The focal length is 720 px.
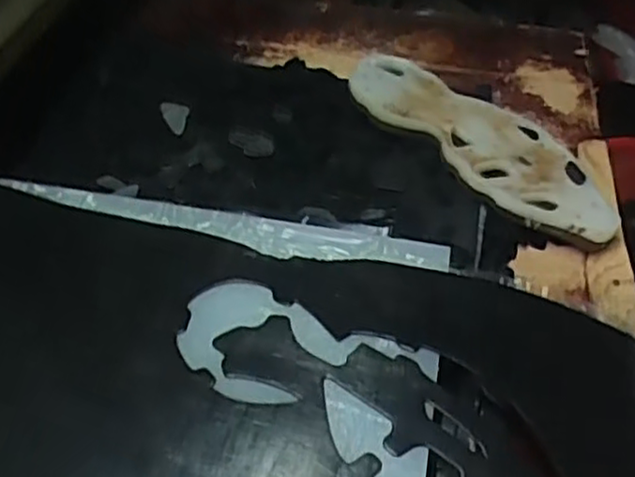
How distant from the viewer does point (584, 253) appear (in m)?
0.57

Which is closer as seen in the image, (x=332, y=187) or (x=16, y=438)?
(x=16, y=438)

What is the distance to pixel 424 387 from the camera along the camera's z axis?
421 mm

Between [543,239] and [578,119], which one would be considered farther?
[578,119]

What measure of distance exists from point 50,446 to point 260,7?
0.56m

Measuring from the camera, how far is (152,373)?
1.402 feet

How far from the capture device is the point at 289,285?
1.543ft

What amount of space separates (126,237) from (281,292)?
0.12 meters

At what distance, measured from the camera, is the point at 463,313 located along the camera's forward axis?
0.46m

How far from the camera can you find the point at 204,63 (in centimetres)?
69.8

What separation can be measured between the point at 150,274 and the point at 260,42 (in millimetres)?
366

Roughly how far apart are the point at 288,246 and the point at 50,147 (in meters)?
0.26

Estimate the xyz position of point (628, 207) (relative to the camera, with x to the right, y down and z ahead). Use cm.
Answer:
(52.6, -5.3, 117.8)

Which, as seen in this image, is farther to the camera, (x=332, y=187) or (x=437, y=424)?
(x=332, y=187)

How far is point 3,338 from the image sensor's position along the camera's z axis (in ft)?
1.44

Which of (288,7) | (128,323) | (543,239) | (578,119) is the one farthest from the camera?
(288,7)

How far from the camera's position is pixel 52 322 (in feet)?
1.49

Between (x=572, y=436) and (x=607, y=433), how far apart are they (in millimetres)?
25

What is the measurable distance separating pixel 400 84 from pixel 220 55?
0.625 feet

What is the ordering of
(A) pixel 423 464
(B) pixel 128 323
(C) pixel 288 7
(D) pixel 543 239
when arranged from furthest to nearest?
(C) pixel 288 7 > (D) pixel 543 239 > (B) pixel 128 323 > (A) pixel 423 464

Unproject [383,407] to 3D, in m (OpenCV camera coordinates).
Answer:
(0.038, 0.097, 0.413)

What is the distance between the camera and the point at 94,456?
1.273ft

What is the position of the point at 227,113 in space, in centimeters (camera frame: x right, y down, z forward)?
(-8.0, -11.2, 64.9)
